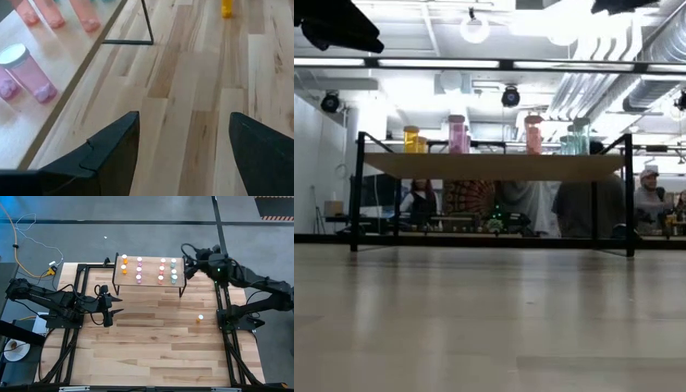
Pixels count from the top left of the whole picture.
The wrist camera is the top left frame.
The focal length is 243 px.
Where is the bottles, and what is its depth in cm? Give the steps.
Pixel: (25, 72)
Opposite edges: (5, 48), (53, 96)
Apparent size = √((53 - 5)² + (96 - 48)²) = 68 px
Actual size ≈ 6.3 cm
Depth = focal length · actual size / apparent size = 243 · 6.3 / 68 = 22.5 cm
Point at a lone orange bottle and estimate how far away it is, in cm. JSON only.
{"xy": [225, 1], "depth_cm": 50.7}
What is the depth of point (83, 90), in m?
0.458
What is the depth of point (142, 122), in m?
0.388
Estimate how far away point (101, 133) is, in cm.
8.1
